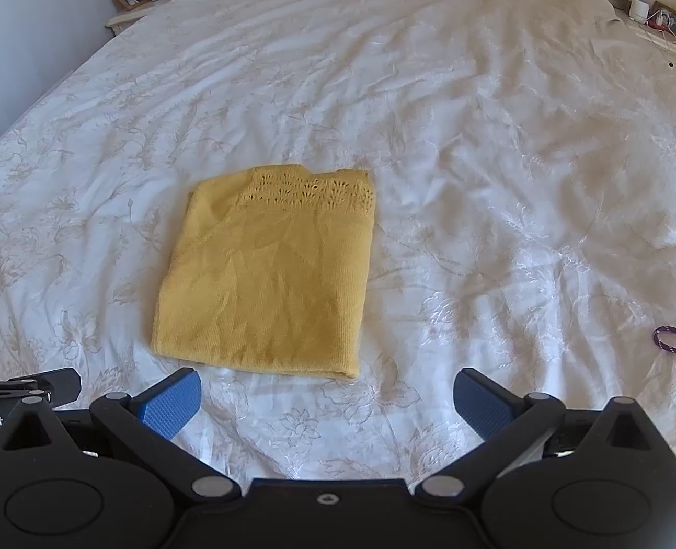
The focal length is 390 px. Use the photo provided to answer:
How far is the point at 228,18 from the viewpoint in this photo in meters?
0.844

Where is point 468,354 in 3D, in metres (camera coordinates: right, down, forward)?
(0.113, 0.069, 0.321)

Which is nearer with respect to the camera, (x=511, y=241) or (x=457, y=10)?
(x=511, y=241)

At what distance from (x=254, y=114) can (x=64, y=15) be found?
1.624m

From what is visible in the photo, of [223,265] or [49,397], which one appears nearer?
[49,397]

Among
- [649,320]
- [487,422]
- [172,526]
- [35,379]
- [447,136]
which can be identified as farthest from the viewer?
[447,136]

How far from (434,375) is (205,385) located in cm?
19.8

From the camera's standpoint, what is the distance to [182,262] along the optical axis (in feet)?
1.196

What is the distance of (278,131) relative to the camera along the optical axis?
0.522 m

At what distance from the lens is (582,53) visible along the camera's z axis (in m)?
0.668

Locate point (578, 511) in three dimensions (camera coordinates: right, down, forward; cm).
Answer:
(3.7, 3.6, 4.3)

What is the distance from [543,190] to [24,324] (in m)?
0.654

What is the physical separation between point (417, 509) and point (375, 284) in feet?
1.043

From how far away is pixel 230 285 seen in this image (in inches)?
14.20

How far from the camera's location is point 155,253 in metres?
0.411

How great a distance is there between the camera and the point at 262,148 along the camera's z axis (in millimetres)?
502

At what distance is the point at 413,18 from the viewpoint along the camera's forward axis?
77.4 cm

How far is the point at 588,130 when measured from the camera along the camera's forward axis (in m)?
0.462

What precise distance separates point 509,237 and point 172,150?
1.547ft

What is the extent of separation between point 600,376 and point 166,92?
79.3cm

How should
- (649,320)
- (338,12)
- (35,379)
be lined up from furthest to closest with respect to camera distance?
(338,12) > (649,320) > (35,379)

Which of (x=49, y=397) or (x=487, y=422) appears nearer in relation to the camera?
(x=487, y=422)

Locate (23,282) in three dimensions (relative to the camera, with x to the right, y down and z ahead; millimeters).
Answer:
(-399, 7, 377)
